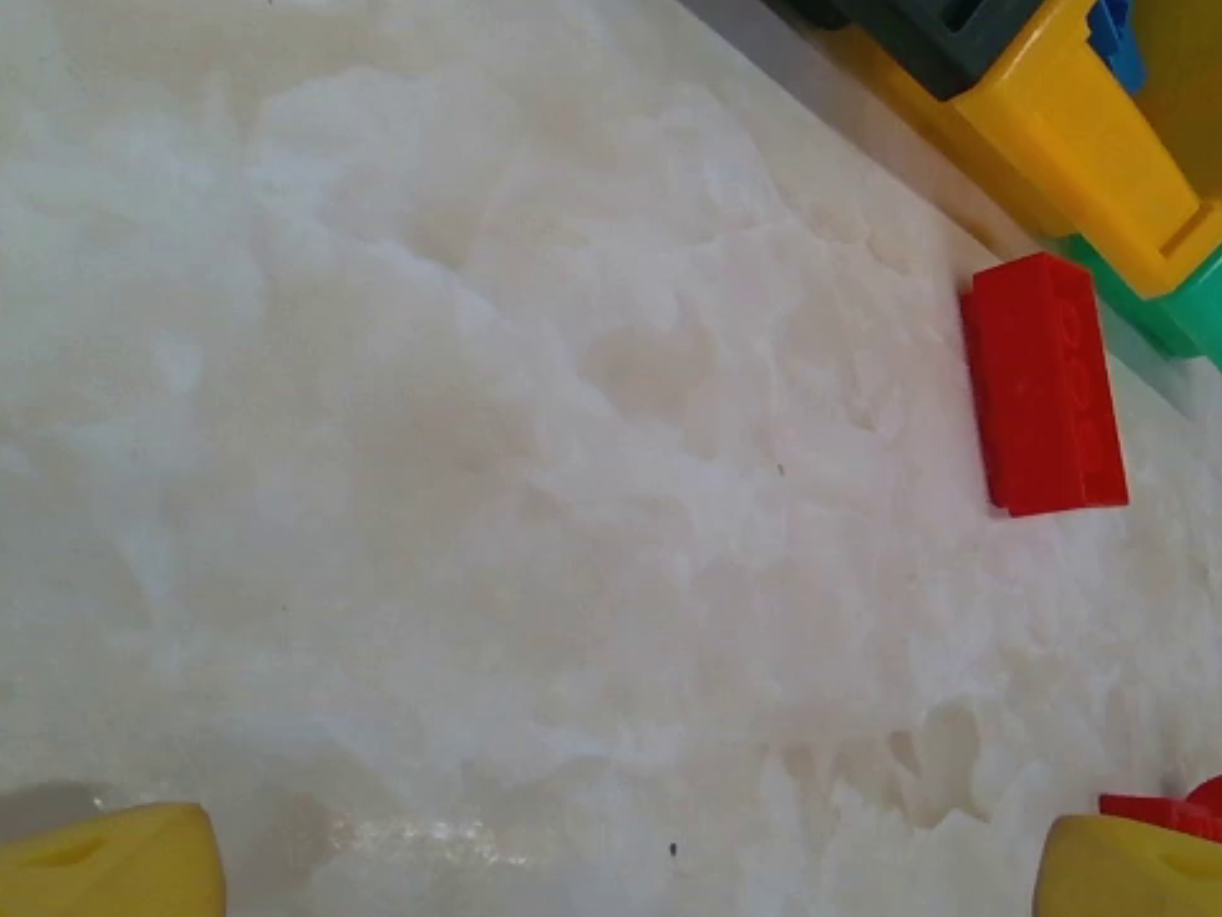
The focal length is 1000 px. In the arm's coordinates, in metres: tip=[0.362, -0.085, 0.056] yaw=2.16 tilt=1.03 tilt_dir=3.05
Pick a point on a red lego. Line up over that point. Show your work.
Red lego: pixel (1047, 422)
Where the gripper would land: (379, 840)
Offset right in the image ≈ 0.165 m
Offset up in the image ≈ 0.092 m
Image right, in the arm's axes = (cos(yaw), sin(yaw)) = (cos(2.16), sin(2.16)) = (-0.556, 0.831)
Image up, in the arm's axes = (-sin(yaw), cos(yaw)) = (-0.831, -0.556)
Move = offset right * image right + offset up * image up = 0.165 * (-0.556, 0.831) + 0.092 * (-0.831, -0.556) = (-0.168, 0.086) m
Goal = tip + move = (0.362, -0.085) + (-0.168, 0.086) = (0.194, 0.001) m
Length of the move = sqrt((-0.168)^2 + 0.086^2) = 0.189 m
Already lined up (within 0.02 m)? 0.189 >= 0.02, so no
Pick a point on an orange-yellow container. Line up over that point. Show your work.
Orange-yellow container: pixel (1159, 171)
Where the gripper would land: (379, 840)
Offset right in the image ≈ 0.185 m
Offset up in the image ≈ 0.159 m
Image right, in the arm's axes = (cos(yaw), sin(yaw)) = (cos(2.16), sin(2.16)) = (-0.556, 0.831)
Image up, in the arm's axes = (-sin(yaw), cos(yaw)) = (-0.831, -0.556)
Move = offset right * image right + offset up * image up = 0.185 * (-0.556, 0.831) + 0.159 * (-0.831, -0.556) = (-0.235, 0.065) m
Goal = tip + move = (0.362, -0.085) + (-0.235, 0.065) = (0.127, -0.020) m
Length of the move = sqrt((-0.235)^2 + 0.065^2) = 0.244 m
Already lined up (within 0.02 m)? 0.244 >= 0.02, so no
